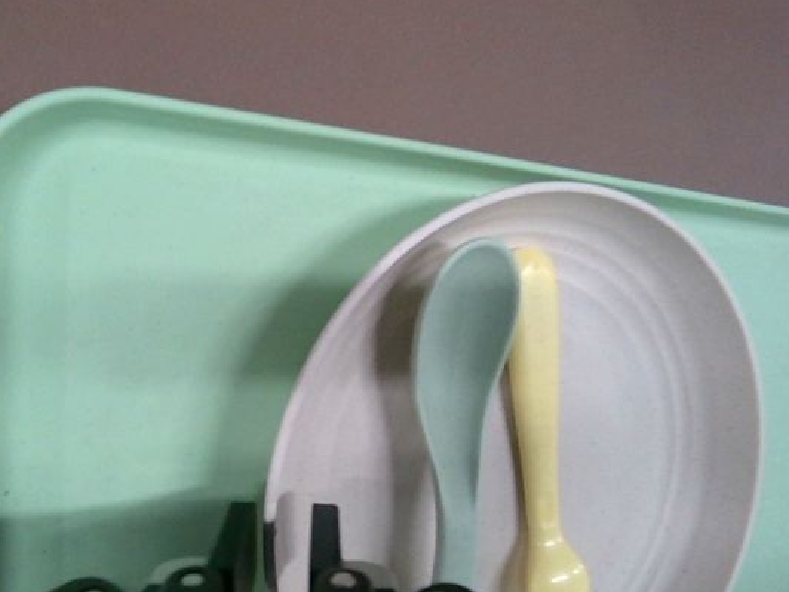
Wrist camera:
I need to move sideways to line up with the plate at [662, 422], and the move is 13.5 cm to the right.
Measured at the fingertips, my distance to the fork at [556, 574] is 9.7 cm.
Pointing the fingers straight at the spoon at [470, 306] calls for a shift of 5.2 cm to the right and 7.3 cm up.
The straight-line distance between the gripper tips and the tray at [157, 254] is 9.3 cm.
